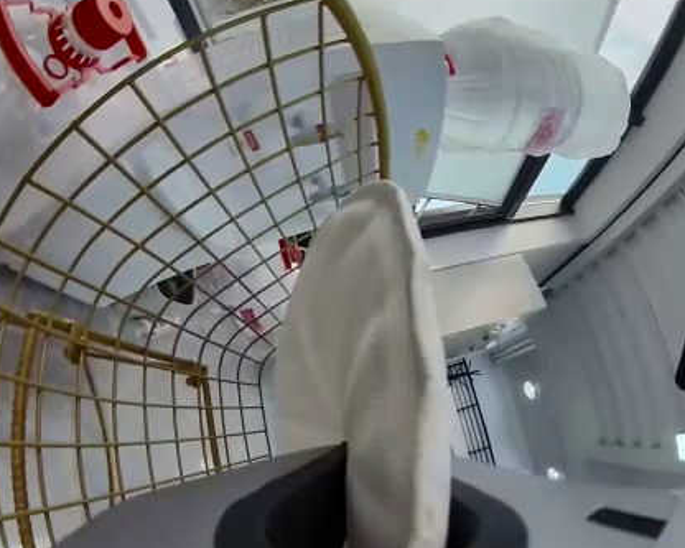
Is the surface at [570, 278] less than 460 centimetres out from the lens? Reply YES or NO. YES.
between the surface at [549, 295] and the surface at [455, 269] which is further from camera The surface at [549, 295].
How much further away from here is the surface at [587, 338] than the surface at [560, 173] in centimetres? 47 centimetres.
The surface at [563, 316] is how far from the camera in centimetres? 216 centimetres.
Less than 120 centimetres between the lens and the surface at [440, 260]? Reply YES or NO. NO.
